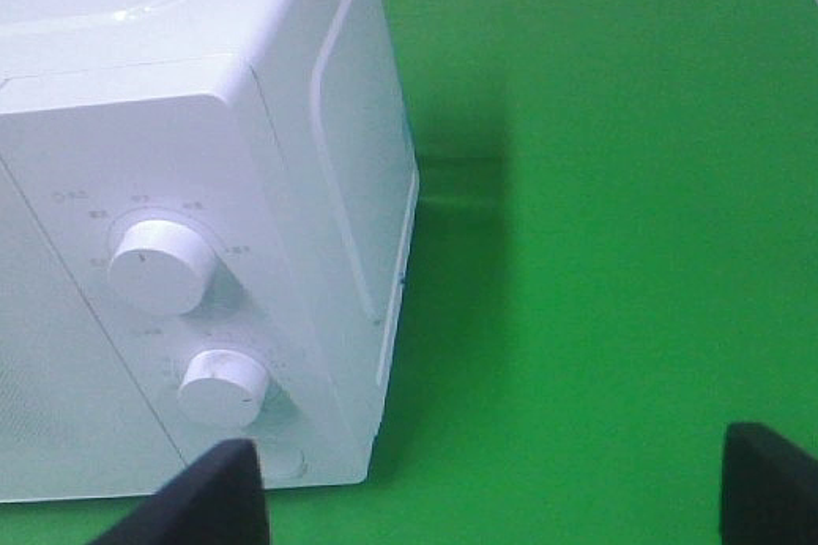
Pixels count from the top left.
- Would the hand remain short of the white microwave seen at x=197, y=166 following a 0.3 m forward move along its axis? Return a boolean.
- false
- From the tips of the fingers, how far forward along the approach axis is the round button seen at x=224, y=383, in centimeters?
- The round button seen at x=224, y=383 is 20.3 cm ahead.
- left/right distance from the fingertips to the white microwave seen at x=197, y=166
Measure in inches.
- For the white microwave seen at x=197, y=166: 3.9 in left.
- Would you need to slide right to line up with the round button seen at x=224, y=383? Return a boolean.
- false
